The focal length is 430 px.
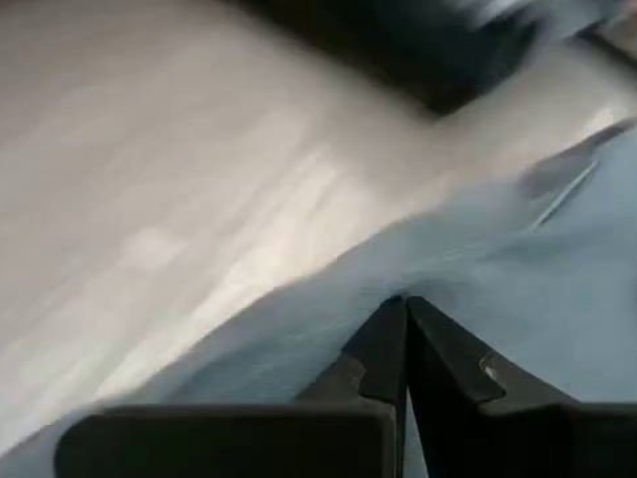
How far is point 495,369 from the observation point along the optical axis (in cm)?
6.5

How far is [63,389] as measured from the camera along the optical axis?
0.154m

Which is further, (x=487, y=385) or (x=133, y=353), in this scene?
(x=133, y=353)

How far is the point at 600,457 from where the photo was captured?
34mm

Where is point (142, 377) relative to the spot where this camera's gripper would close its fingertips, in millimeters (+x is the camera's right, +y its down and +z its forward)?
(-85, 30, 54)

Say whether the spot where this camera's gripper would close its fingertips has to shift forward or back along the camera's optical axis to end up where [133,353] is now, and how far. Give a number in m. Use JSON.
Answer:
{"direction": "forward", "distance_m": 0.060}

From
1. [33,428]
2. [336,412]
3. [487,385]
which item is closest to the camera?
[336,412]

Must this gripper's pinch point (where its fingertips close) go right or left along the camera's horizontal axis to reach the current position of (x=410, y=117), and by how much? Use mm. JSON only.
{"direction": "right", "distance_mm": 45}

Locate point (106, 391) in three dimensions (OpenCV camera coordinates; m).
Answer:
(-0.074, 0.053, 0.157)

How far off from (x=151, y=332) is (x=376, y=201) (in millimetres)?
135

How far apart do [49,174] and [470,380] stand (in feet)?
0.676

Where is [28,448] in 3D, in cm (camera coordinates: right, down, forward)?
(-8.9, 6.5, 14.1)

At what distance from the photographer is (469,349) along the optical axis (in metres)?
0.072

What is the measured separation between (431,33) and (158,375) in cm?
23.8

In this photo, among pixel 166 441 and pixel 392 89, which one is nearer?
pixel 166 441

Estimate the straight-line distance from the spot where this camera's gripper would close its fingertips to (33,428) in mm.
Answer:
124

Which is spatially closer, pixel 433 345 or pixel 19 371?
pixel 433 345

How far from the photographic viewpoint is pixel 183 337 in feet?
0.575

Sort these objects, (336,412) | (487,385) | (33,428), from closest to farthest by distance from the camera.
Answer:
(336,412) < (487,385) < (33,428)

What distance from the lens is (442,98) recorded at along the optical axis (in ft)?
0.930

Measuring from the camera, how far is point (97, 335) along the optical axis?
17.0cm

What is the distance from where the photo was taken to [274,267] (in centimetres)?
20.6

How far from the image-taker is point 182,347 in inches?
6.79

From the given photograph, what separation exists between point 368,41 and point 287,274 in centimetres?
17.1

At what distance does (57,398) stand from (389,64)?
254mm

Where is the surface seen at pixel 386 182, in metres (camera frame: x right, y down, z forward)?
(0.042, -0.034, 0.259)

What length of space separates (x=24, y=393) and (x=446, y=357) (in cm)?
14.7
